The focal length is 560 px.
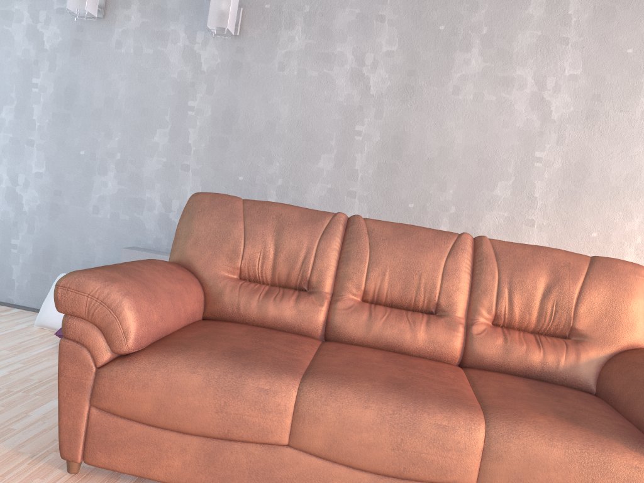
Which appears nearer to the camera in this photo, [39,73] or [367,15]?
[367,15]

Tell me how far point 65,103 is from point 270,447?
111 inches

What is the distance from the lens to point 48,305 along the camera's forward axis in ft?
10.8

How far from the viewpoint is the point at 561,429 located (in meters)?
1.63

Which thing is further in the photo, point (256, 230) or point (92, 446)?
point (256, 230)

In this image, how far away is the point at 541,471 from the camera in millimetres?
1566

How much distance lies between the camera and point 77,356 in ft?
5.72

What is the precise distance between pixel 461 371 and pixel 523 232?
55.4 inches

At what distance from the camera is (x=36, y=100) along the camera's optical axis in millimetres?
3582

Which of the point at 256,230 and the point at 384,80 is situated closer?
the point at 256,230

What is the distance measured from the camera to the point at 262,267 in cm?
239

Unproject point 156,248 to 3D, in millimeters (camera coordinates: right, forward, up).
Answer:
(-1043, 3523, -46)

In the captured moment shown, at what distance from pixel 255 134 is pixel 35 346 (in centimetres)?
171

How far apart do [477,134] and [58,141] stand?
2615mm

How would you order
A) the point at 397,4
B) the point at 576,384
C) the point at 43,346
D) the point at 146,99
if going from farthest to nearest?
the point at 146,99 → the point at 397,4 → the point at 43,346 → the point at 576,384

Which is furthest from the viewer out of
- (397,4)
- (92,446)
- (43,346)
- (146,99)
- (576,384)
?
(146,99)

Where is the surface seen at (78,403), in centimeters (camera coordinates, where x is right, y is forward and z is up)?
(-76, 175, -51)

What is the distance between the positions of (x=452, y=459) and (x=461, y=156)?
2.06 m

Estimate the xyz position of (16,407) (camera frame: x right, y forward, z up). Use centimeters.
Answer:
(-121, 220, -65)

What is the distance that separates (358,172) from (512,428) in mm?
2010

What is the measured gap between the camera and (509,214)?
325cm

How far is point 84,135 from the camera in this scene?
3.55 m

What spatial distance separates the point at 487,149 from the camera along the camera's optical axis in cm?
325
